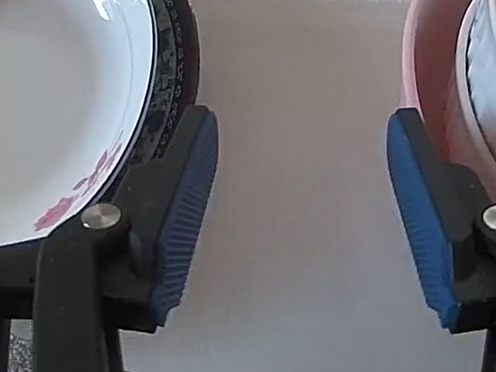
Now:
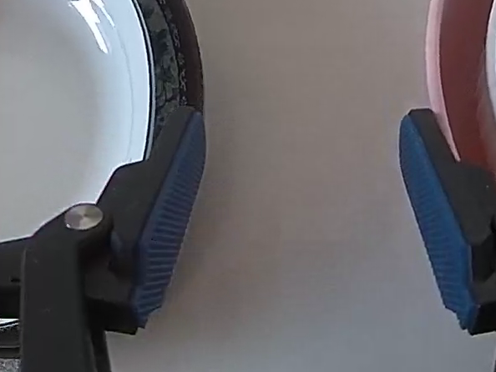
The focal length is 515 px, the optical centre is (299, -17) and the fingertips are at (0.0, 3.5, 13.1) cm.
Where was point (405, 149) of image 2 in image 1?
[391, 146]
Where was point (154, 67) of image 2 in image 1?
[156, 58]
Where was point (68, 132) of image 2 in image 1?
[62, 104]
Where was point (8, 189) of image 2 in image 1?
out of view
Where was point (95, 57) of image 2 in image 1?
[100, 42]
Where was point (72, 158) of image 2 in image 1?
[63, 128]
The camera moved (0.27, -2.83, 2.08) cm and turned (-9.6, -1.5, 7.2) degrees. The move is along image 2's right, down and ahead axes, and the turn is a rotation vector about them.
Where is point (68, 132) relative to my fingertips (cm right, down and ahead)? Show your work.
In image 1: (62, 104)
Lens distortion: noticeable, but triangulation still works here
With the camera's turn undone = (62, 104) rotated by (9.6, 1.5, -7.2) degrees = (96, 41)
Parallax in y = 41 - 132 = -91 px
Pixels from centre = 41 - (-17) = 58 px
Depth = (focal length × move down - pixels from centre × move ahead) / parallax = (515 × (-2.83) - 58 × 2.08) / (-91) = (-1457.45 - 120.64) / (-91) = -1578.09 / (-91) = 17.3 cm
Right of the camera ≈ -8.7 cm
Down from the camera ≈ 5.6 cm
Offset = (right, down, depth) - fingertips = (-8.7, 5.6, 17.3) - (0.0, 3.5, 13.1) = (-8.7, 2.1, 4.2) cm
Between the fingers? no
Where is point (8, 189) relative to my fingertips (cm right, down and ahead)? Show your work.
In image 1: out of view, so can't triangulate
Depth by eye ≈ 17.0 cm
Right of the camera ≈ -11.7 cm
Down from the camera ≈ 8.3 cm
Offset = (right, down, depth) - fingertips = (-11.7, 8.3, 17.0) - (0.0, 3.5, 13.1) = (-11.7, 4.8, 3.9) cm
Between the fingers? no
